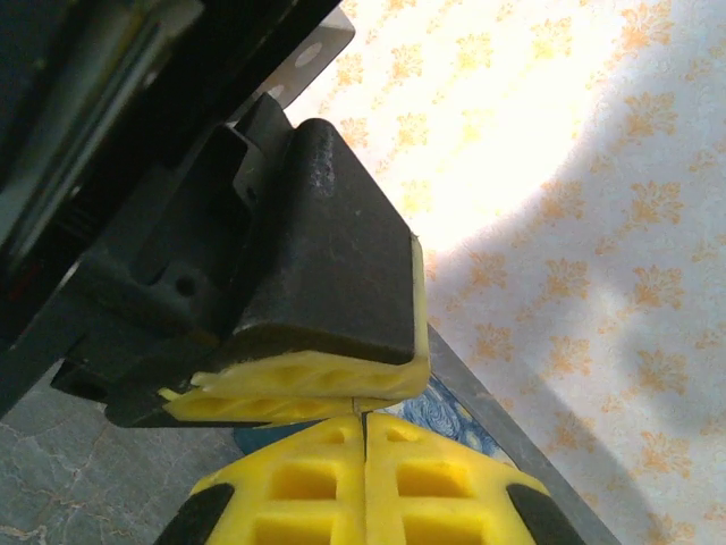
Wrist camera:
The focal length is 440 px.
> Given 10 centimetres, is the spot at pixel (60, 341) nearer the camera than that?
Yes
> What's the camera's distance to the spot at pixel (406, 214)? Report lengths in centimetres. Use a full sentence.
The spot at pixel (406, 214) is at a depth of 63.2 centimetres.
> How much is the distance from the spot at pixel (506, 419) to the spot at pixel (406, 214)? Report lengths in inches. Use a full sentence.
The 3D distance between the spot at pixel (506, 419) and the spot at pixel (406, 214) comes to 11.8 inches.
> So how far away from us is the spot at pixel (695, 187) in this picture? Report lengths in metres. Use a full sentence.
The spot at pixel (695, 187) lies at roughly 0.463 metres from the camera.
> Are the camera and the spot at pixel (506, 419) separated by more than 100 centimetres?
No
